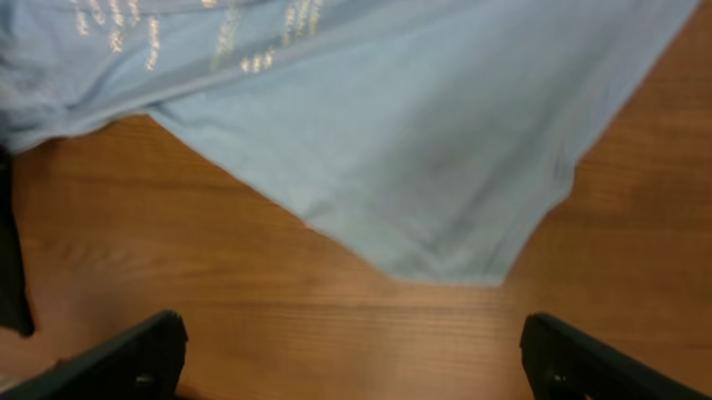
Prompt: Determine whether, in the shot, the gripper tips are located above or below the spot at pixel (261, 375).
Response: Above

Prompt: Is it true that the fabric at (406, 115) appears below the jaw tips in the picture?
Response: No

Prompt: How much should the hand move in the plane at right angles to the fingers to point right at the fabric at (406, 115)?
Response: Right 3.9 cm, up 1.5 cm

